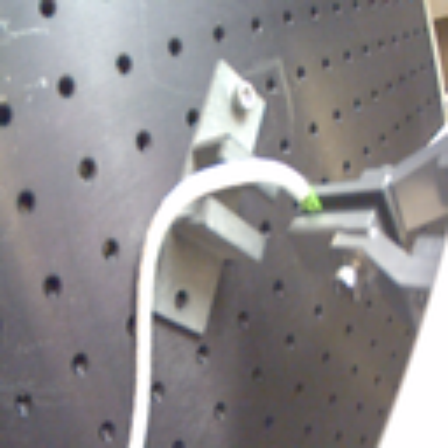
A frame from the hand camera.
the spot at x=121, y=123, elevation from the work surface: 0cm
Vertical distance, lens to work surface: 14cm
